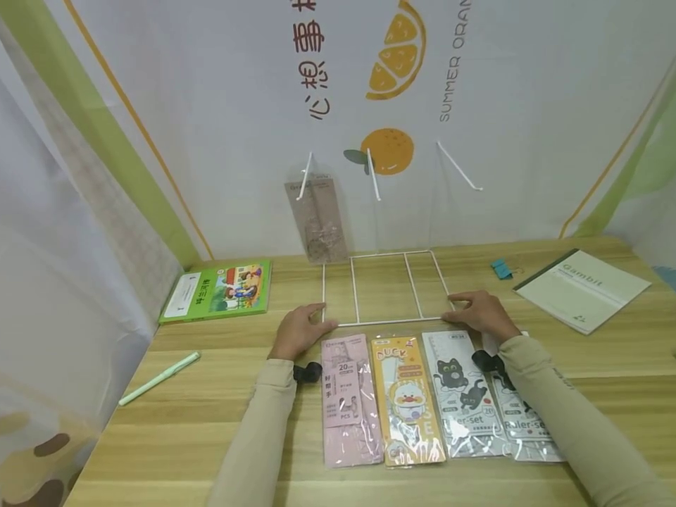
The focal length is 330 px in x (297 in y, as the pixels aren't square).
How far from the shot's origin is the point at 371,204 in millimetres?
696

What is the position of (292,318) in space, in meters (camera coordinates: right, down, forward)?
(-0.081, 0.128, 0.579)

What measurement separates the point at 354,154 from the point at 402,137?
3.60 inches

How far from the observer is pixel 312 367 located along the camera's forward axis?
0.541m

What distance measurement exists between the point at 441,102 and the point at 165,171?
0.489m

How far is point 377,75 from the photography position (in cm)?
49.3

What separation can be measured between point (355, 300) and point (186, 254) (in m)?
0.404

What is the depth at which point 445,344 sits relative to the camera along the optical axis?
571 mm

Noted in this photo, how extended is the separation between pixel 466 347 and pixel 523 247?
0.324m

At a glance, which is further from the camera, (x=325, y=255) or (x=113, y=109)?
(x=325, y=255)

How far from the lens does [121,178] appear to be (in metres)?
0.550

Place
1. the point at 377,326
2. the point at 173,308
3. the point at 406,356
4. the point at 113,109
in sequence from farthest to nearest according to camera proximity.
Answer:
the point at 173,308
the point at 377,326
the point at 406,356
the point at 113,109

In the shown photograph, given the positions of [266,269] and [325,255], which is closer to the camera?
[325,255]

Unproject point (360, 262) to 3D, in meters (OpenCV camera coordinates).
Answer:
(0.051, 0.023, 0.756)

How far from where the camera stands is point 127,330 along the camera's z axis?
0.623 meters

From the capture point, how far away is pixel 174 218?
65.4 cm

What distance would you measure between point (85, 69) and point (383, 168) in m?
0.465

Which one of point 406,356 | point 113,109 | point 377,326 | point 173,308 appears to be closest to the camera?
point 113,109

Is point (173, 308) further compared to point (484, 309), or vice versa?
point (173, 308)

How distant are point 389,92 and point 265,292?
1.567 feet

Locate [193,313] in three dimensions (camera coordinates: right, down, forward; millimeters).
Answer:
(-295, 137, 673)

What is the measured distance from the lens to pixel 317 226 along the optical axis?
617 millimetres

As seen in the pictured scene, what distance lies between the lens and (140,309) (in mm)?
615
